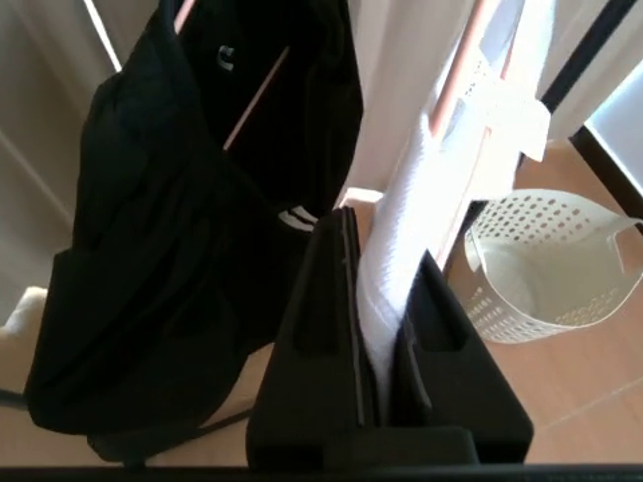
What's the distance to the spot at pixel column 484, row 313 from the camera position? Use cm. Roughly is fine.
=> 111 centimetres or so.
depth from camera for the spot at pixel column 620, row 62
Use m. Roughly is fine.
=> The spot at pixel column 620, row 62 sits about 1.08 metres away.
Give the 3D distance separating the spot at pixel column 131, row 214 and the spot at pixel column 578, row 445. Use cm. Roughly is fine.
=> It's about 131 centimetres.
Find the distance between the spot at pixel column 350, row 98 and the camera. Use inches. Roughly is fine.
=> Somewhere near 18 inches.
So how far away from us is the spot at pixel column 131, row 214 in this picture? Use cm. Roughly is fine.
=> I'd say 21 centimetres.
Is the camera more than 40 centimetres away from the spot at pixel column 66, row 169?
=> Yes.
